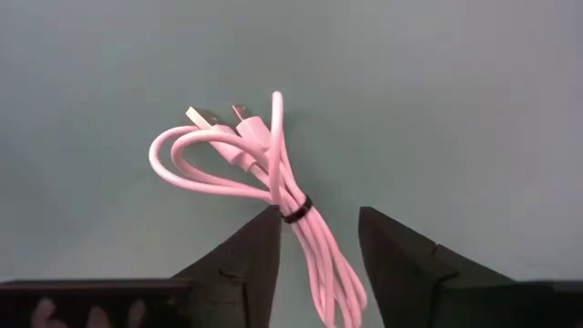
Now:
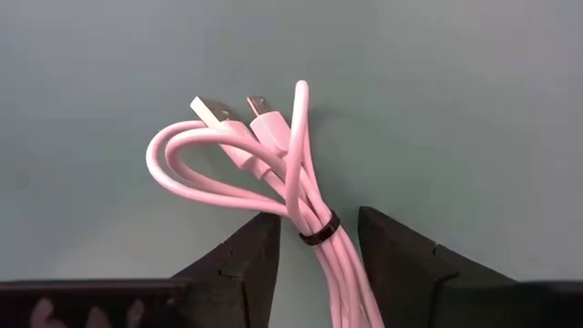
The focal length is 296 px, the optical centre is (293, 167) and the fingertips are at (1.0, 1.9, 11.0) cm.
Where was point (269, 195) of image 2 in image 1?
[254, 184]
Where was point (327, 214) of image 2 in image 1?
[302, 197]
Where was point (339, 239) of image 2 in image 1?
[314, 218]
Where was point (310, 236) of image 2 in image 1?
[289, 216]
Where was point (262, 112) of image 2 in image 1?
[246, 117]
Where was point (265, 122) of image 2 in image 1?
[249, 125]
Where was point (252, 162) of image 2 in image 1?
[240, 157]
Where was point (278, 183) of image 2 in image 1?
[261, 174]
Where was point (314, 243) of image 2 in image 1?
[292, 221]
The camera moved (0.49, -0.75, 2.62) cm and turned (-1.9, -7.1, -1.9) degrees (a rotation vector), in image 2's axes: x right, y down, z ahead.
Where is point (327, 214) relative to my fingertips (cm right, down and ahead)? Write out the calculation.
In image 1: (302, 197)
Lens distortion: small
With the camera's turn undone = (302, 197) rotated by (1.9, 7.1, 1.9) degrees = (338, 188)
Disparity in y = 188 − 214 = -26 px
Pixels from centre = 188 − 167 = 21 px
Depth = (focal length × move down − pixels from centre × move ahead) ÷ disparity = (296 × (-0.75) − 21 × 2.62) ÷ (-26) = (-222 − 55.02) ÷ (-26) = -277.02 ÷ (-26) = 10.7 cm
Right of the camera = (x − centre x) × depth ÷ focal length = (327 − 293) × 10.7 ÷ 296 = 1.2 cm
Down from the camera = (y − centre y) × depth ÷ focal length = (214 − 167) × 10.7 ÷ 296 = 1.7 cm
From the fingertips = (right, down, depth) − fingertips = (1.2, 1.7, 10.7) − (1.0, 1.9, 11.0) = (0.2, -0.2, -0.3) cm
Between the fingers? yes
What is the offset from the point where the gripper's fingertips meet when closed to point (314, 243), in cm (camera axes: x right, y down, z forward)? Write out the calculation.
In image 1: (292, 221)
Lens distortion: small
With the camera's turn undone = (292, 221) rotated by (1.9, 7.1, 1.9) degrees = (327, 212)
Disparity in y = 212 − 243 = -31 px
Pixels from centre = 212 − 167 = 45 px
Depth = (focal length × move down − pixels from centre × move ahead) ÷ disparity = (296 × (-0.75) − 45 × 2.62) ÷ (-31) = (-222 − 117.9) ÷ (-31) = -339.9 ÷ (-31) = 11.0 cm
Right of the camera = (x − centre x) × depth ÷ focal length = (314 − 293) × 11.0 ÷ 296 = 0.8 cm
Down from the camera = (y − centre y) × depth ÷ focal length = (243 − 167) × 11.0 ÷ 296 = 2.8 cm
From the fingertips = (right, down, depth) − fingertips = (0.8, 2.8, 11.0) − (1.0, 1.9, 11.0) = (-0.2, 0.9, 0.0) cm
Between the fingers? yes
